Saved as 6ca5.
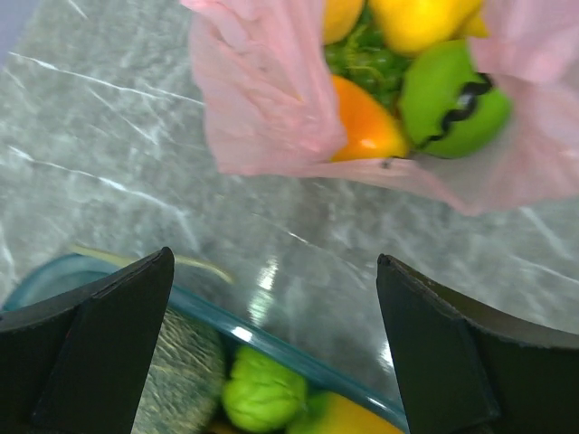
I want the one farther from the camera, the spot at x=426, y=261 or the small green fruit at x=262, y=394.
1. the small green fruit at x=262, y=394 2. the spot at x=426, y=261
2
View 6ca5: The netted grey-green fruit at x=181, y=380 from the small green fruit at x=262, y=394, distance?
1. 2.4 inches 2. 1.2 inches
1
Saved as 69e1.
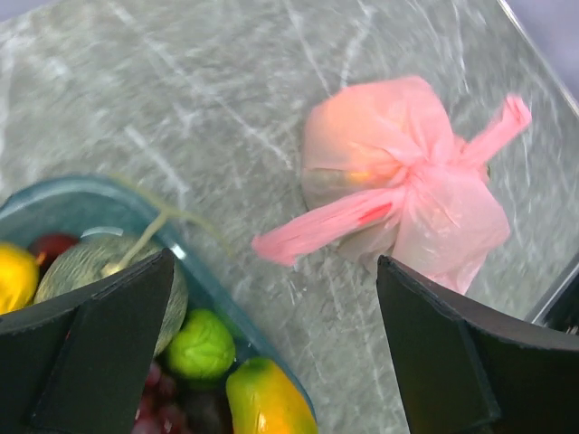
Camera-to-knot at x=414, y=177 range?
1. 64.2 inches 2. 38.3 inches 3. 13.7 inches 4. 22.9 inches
3
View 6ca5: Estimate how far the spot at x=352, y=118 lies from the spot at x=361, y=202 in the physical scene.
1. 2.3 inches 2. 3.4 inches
2
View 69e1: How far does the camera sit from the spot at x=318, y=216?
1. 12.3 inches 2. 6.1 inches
1
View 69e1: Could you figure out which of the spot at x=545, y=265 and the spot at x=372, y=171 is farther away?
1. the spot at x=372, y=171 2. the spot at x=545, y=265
2
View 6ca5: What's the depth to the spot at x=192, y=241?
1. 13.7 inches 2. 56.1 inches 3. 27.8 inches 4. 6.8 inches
1
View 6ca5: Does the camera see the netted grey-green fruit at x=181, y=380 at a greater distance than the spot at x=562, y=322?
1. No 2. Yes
1
